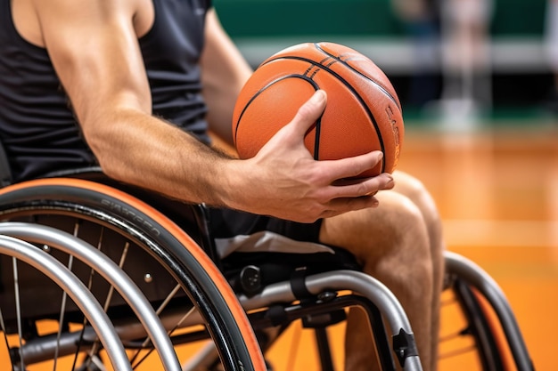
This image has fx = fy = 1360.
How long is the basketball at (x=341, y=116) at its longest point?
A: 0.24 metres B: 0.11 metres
A
